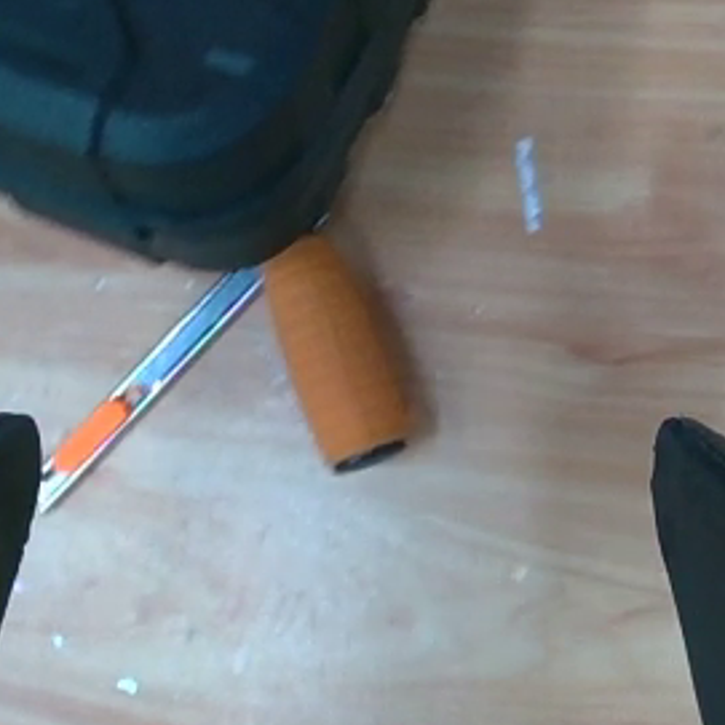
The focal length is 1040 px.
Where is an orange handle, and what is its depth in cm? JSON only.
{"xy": [343, 367], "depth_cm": 27.3}
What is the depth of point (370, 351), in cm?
27.8
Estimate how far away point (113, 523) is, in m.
0.311
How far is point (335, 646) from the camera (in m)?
0.292
